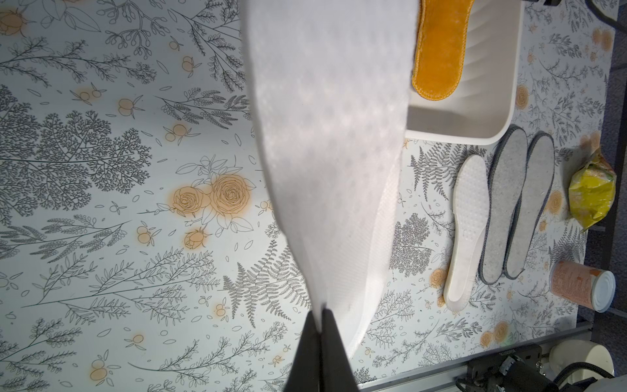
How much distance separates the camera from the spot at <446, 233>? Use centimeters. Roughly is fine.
Approximately 36 centimeters.
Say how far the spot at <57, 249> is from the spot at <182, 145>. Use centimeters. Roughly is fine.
Roughly 14 centimeters in a straight line.
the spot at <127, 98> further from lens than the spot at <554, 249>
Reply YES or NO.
NO
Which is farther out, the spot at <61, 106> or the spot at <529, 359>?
Farther: the spot at <529, 359>
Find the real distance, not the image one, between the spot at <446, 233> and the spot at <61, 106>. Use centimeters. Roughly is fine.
Approximately 48 centimeters.
